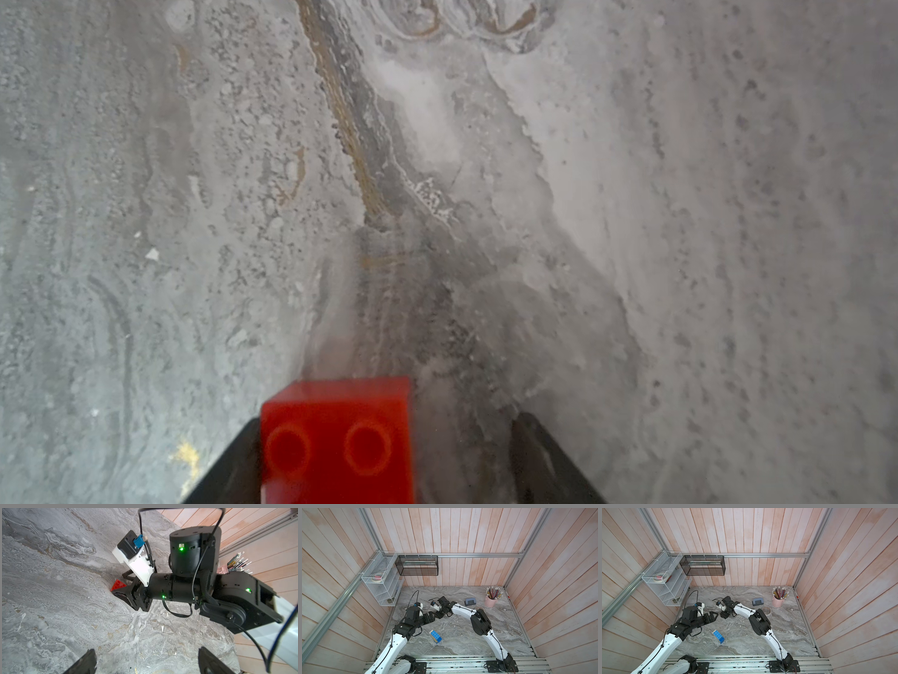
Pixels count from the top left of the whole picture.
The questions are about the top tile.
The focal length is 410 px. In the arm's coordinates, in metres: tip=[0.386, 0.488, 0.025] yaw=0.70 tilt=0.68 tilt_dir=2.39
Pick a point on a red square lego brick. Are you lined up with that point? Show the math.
Red square lego brick: at (338, 478)
Where the gripper would land if it went straight down: (397, 440)
Gap right in the picture ~ -0.010 m
Gap up in the picture ~ -0.002 m
Picture right, in the arm's axes = (cos(yaw), sin(yaw)) = (cos(0.70), sin(0.70)) = (0.765, 0.644)
Picture up, in the arm's axes = (-sin(yaw), cos(yaw)) = (-0.644, 0.765)
Move = gap right * picture right + gap up * picture up = -0.010 * (0.765, 0.644) + (-0.002) * (-0.644, 0.765) = (-0.006, -0.008) m
Goal = tip + move = (0.386, 0.488) + (-0.006, -0.008) = (0.380, 0.480) m
Length of the move = sqrt((-0.006)**2 + (-0.008)**2) = 0.010 m
Lined up (within 0.02 m)? 0.010 < 0.02, so yes
